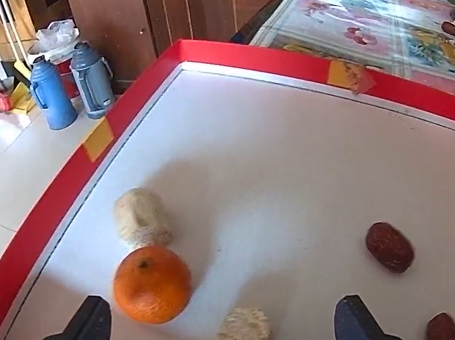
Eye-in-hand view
1. Suppose the left side of the image were blacked out. Would the orange at pixel 153,283 be hidden?
yes
2. Suppose the image is mirrored across its vertical midline. Is the orange at pixel 153,283 then right or left of centre?
right
